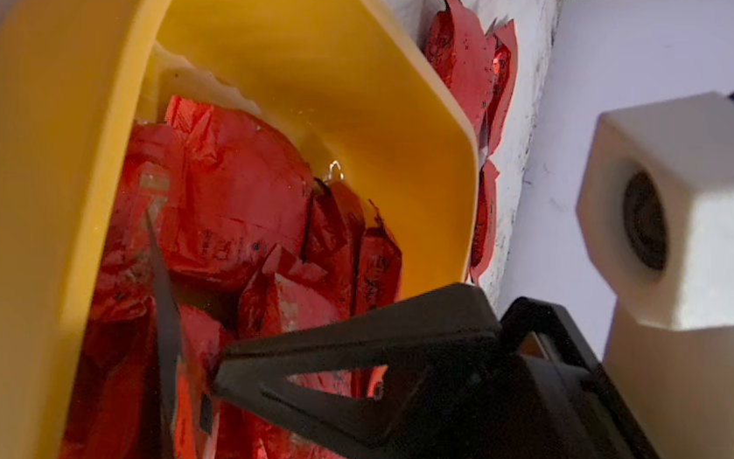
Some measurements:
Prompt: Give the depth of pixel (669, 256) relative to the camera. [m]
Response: 0.118 m

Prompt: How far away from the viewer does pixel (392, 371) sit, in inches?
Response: 7.7 in

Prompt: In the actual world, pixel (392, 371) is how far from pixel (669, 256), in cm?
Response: 9.6 cm

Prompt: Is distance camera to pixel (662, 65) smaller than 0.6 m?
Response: no

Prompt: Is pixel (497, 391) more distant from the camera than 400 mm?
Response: no

